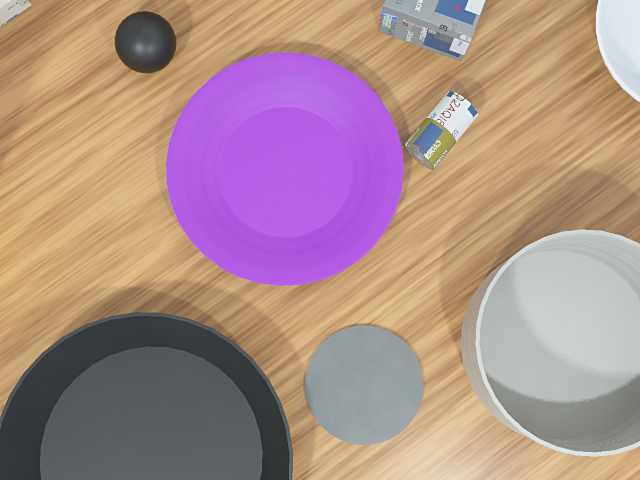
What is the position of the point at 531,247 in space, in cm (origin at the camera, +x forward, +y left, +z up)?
(73.1, -16.1, -0.6)

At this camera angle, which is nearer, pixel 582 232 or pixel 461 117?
pixel 582 232

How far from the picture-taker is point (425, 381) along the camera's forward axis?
2.664 feet

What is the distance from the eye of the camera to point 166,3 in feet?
2.807

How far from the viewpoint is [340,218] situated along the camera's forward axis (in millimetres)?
824

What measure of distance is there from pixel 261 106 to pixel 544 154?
9.87 inches

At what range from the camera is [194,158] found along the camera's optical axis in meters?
0.824

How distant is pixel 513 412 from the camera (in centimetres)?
80.4

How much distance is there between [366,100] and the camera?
2.704 ft

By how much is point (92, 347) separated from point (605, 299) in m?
0.434

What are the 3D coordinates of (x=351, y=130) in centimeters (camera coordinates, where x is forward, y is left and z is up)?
(83.2, -2.7, 9.5)

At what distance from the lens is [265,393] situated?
77.5 centimetres

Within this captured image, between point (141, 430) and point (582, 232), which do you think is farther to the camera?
point (141, 430)

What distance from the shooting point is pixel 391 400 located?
80.6cm

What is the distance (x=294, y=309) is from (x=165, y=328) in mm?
111

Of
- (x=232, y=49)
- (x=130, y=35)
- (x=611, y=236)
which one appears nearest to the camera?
(x=611, y=236)

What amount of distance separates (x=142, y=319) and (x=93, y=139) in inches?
6.81
